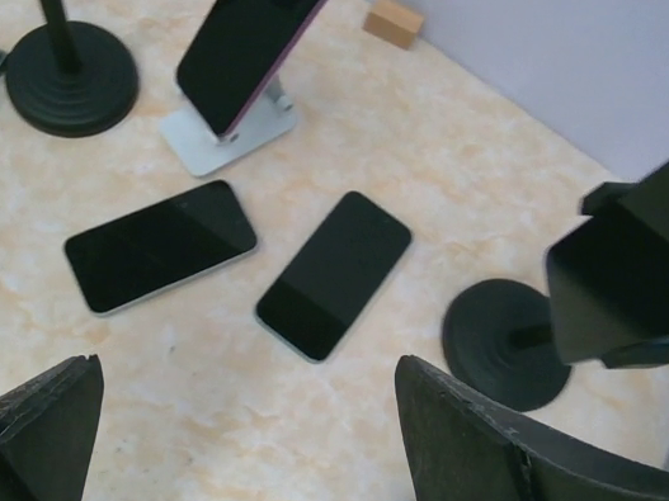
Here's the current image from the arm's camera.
Which side would I find the phone stand located at [208, 152] on relative to my fingers, left or right? Tell me briefly.
=> Left, as far as I can tell.
In this image, is the glossy black rectangular phone located at [260, 15] less than 60 cm from the tips of the fingers?
=> Yes.
How far forward along the gripper's pointing direction does the phone stand located at [208, 152] sit relative to the gripper's fingertips? Tell me briefly.
=> 31.6 cm from the fingertips.
